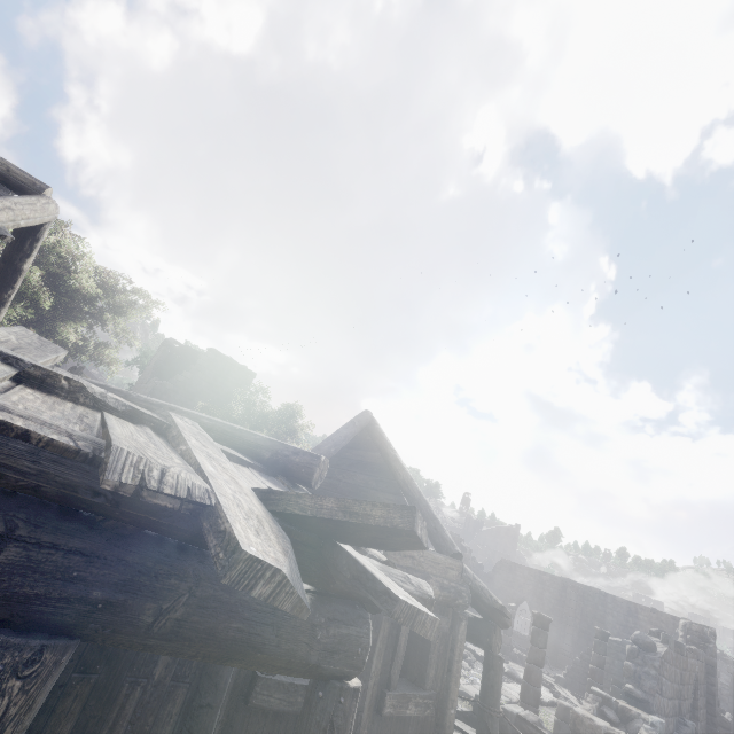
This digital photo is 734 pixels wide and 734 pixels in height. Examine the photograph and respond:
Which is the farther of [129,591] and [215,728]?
[215,728]

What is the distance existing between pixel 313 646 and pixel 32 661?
165 cm

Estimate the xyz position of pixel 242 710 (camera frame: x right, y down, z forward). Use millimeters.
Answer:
(-1502, 4146, 4430)

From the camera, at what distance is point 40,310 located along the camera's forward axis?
49.4 ft

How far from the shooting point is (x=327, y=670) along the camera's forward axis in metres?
2.78

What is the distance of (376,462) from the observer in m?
10.5

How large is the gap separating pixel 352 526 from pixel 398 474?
7534mm

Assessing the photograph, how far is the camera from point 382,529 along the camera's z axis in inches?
82.7

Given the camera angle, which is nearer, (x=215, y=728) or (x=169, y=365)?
(x=215, y=728)

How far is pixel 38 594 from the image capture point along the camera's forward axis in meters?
1.70

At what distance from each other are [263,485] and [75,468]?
6.09 ft

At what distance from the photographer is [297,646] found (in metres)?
2.58

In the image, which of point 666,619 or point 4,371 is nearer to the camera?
point 4,371

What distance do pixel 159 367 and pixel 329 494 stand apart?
862 inches

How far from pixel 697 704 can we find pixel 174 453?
22080 millimetres

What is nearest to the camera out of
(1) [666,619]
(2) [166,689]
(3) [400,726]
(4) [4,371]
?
(4) [4,371]

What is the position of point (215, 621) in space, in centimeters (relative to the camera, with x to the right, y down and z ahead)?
(-92, 154, 222)

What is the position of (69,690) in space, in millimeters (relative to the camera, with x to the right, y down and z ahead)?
(-2759, 3004, 3402)

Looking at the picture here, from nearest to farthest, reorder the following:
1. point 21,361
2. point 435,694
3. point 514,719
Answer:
1. point 21,361
2. point 435,694
3. point 514,719

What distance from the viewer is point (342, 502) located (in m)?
2.26

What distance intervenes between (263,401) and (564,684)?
23937mm

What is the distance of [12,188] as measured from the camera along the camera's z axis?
22.2 feet

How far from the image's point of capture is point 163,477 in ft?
5.73
